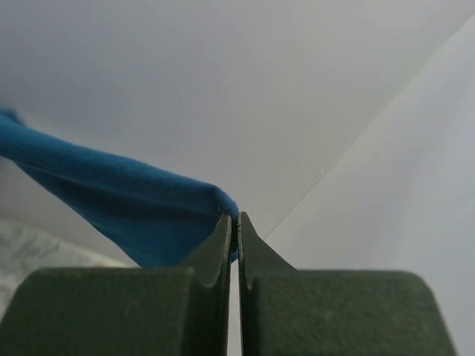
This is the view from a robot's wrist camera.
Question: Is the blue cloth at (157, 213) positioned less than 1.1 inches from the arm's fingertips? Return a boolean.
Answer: False

